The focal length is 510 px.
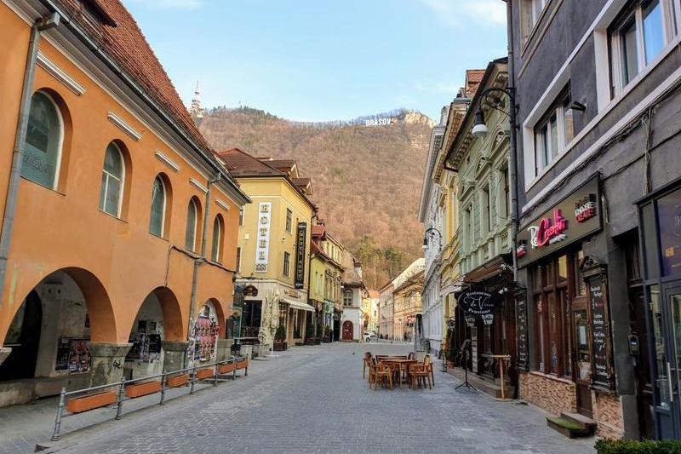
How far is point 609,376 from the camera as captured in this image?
782cm

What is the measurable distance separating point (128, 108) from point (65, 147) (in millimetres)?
2374

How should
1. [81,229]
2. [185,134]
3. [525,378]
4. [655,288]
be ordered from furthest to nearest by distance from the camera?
[185,134] > [525,378] > [81,229] > [655,288]

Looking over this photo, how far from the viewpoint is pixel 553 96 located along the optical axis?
35.7 feet

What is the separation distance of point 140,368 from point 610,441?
14049mm

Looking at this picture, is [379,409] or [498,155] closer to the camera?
[379,409]

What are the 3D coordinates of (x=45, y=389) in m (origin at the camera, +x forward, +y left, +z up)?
(12.00, 6.91, -3.81)

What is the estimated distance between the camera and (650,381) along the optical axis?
7125 mm

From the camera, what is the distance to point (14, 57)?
7.88 m

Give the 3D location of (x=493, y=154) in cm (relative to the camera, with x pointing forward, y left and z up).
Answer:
(1584, -472, 224)

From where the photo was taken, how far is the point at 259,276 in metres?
35.6

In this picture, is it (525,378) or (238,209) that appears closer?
(525,378)

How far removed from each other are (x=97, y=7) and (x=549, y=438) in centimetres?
1216

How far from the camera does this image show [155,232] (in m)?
13.6

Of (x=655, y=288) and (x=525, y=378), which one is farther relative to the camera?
(x=525, y=378)

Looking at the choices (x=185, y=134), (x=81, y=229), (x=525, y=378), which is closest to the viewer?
(x=81, y=229)

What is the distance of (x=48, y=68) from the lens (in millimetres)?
8703

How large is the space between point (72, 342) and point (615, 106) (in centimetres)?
1311

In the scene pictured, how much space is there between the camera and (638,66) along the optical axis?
7.72 metres

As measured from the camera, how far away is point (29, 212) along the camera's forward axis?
8312mm

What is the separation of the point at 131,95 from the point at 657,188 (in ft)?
33.6

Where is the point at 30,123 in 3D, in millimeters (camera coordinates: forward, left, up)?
(8570, 5192, 1724)

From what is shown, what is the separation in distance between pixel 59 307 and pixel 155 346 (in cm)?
367
